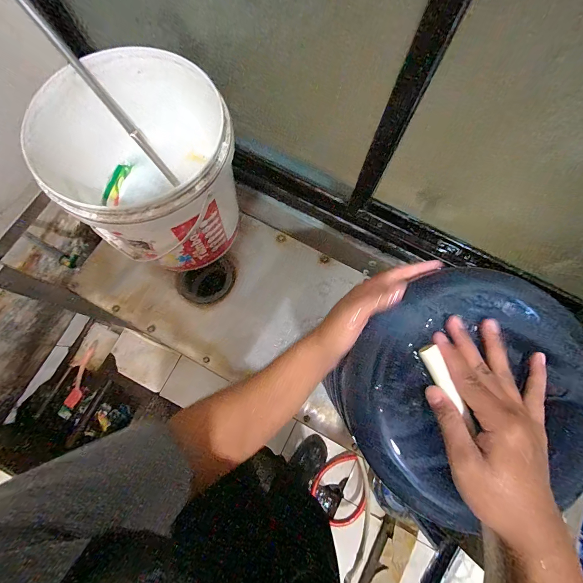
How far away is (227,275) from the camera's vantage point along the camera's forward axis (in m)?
0.738

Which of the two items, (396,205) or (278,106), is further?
(396,205)

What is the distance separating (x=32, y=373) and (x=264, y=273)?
1.108 m

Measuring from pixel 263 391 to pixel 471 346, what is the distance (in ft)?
0.733

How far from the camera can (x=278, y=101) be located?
64.0 cm

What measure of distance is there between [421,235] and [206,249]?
19.05 inches

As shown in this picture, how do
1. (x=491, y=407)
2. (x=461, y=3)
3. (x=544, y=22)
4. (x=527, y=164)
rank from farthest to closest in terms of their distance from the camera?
(x=527, y=164)
(x=544, y=22)
(x=461, y=3)
(x=491, y=407)

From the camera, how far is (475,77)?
0.847m

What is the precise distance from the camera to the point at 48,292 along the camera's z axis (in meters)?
1.103

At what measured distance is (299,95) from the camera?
0.636 metres

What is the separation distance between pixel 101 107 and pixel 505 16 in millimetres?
942

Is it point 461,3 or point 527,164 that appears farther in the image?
point 527,164

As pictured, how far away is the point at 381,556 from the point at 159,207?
4.686 ft

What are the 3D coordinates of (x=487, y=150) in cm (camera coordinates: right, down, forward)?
(57.4, -41.3, 90.7)

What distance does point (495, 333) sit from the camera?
0.973ft

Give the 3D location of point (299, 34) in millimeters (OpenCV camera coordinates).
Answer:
(16, -476, 573)

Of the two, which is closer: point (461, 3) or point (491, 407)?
point (491, 407)

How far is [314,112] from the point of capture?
0.658 metres

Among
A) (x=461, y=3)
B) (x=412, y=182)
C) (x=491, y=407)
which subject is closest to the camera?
(x=491, y=407)

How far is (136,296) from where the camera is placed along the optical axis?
2.382 ft

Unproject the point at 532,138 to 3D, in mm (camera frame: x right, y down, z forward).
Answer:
(636, -405, 815)

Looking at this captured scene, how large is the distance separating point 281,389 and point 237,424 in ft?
0.214

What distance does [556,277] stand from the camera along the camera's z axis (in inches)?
32.22
